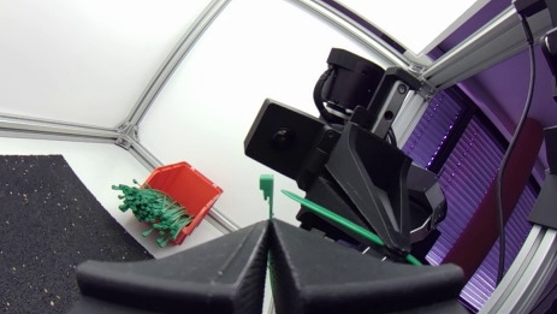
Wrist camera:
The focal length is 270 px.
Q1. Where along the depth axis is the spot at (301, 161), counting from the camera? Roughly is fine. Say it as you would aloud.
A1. Nineteen centimetres

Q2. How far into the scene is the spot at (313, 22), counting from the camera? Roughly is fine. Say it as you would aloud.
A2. Eighty-two centimetres

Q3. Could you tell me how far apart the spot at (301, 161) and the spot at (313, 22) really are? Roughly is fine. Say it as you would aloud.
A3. Seventy-eight centimetres

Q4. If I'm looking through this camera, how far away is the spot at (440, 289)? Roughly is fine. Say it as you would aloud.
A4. Four centimetres

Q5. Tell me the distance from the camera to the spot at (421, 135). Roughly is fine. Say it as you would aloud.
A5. Two hundred forty-four centimetres

